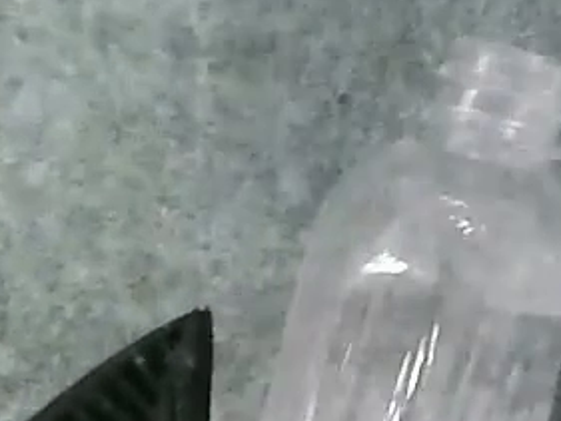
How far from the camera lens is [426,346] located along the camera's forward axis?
151 mm

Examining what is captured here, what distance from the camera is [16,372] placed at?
0.164 metres

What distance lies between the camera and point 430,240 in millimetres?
154

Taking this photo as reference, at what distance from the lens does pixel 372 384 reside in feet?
0.500

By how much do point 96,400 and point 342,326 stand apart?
51 mm

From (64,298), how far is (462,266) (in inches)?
2.75

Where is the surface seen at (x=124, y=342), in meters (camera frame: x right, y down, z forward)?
(-0.028, 0.024, 0.163)

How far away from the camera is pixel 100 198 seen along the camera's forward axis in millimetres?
156

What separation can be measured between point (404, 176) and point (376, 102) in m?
0.014

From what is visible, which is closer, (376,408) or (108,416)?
(108,416)

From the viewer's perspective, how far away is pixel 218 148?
0.155m

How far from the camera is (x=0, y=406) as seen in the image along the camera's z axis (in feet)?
0.544

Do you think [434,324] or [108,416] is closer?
[108,416]

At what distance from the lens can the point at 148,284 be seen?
0.161m

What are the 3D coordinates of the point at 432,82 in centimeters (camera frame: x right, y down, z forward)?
(2.6, -2.2, 15.3)

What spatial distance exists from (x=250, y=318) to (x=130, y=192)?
31 millimetres
